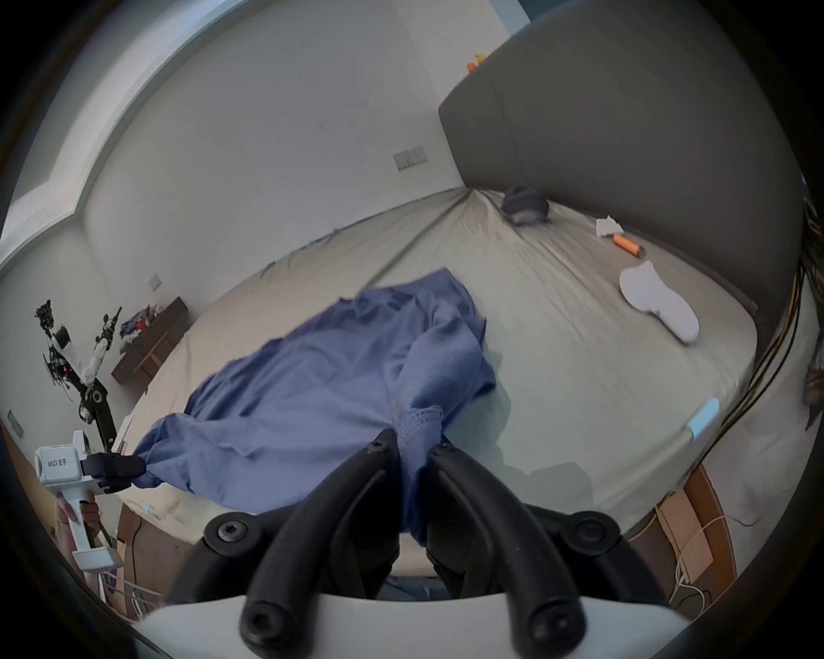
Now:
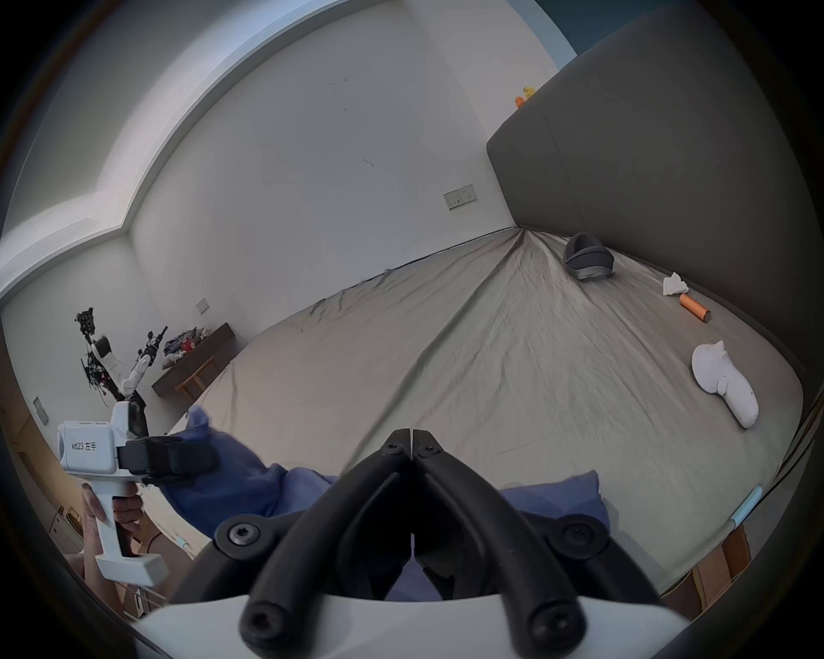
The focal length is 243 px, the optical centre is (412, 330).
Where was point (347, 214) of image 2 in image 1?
[296, 176]
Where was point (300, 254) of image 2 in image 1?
[249, 219]
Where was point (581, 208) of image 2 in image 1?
[522, 164]
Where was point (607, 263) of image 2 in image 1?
[540, 207]
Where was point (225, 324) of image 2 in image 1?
[178, 299]
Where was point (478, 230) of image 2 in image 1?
[427, 190]
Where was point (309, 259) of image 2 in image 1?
[258, 224]
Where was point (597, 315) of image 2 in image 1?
[527, 251]
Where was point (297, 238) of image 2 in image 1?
[246, 203]
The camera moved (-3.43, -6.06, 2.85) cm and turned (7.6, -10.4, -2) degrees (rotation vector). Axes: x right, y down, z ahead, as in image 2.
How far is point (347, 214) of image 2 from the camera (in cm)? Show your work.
Same point in image 1: (296, 176)
Lens distortion: too large to triangulate
Estimated depth ≈ 130.5 cm
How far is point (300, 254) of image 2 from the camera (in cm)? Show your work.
Same point in image 1: (249, 219)
Lens distortion: too large to triangulate
Estimated depth ≈ 142.5 cm
